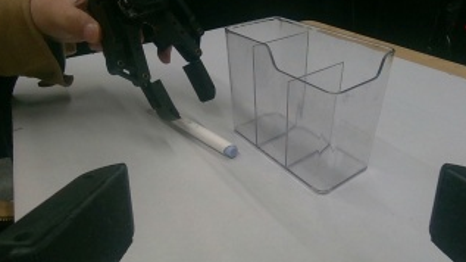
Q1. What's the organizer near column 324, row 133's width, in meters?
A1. approximately 0.129 meters

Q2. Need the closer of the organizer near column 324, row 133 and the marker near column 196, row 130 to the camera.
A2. the organizer

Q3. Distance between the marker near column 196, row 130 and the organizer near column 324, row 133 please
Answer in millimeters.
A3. approximately 139 millimeters

